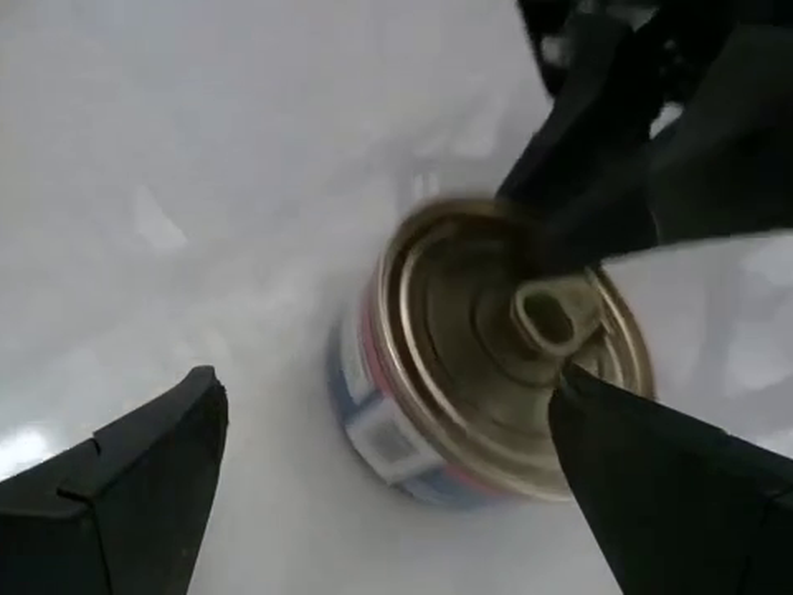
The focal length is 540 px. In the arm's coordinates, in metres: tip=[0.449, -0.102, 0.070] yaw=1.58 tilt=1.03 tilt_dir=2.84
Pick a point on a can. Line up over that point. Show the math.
Can: pixel (453, 333)
Where the gripper would land: (282, 473)
Offset right in the image: about 0.029 m
Offset up in the image: about 0.029 m
Image right, in the arm's axes = (cos(yaw), sin(yaw)) = (cos(1.58), sin(1.58)) = (-0.009, 1.000)
Image up, in the arm's axes = (-sin(yaw), cos(yaw)) = (-1.000, -0.009)
Move = offset right * image right + offset up * image up = 0.029 * (-0.009, 1.000) + 0.029 * (-1.000, -0.009) = (-0.029, 0.029) m
New position = tip + move = (0.449, -0.102) + (-0.029, 0.029) = (0.420, -0.073) m
Length of the move = sqrt((-0.029)^2 + 0.029^2) = 0.041 m
Lined up already (within 0.02 m)? 0.041 >= 0.02, so no
